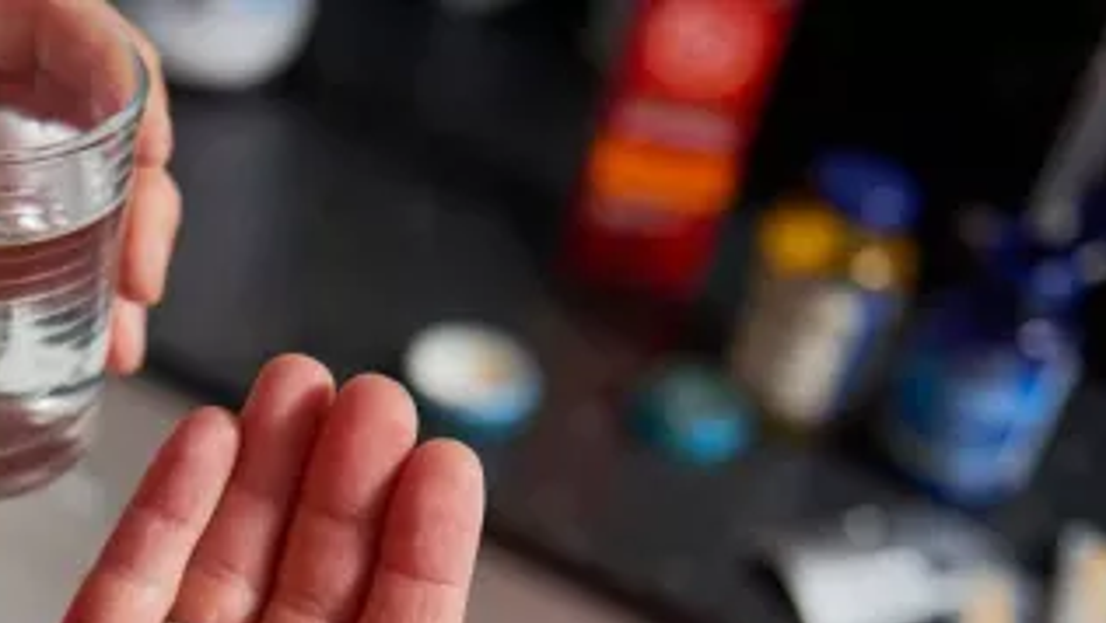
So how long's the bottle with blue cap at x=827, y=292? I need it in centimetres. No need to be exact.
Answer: around 10 cm
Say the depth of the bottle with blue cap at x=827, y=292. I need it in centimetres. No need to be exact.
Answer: around 105 cm
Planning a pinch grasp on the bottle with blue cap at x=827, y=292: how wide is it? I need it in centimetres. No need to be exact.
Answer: around 5 cm
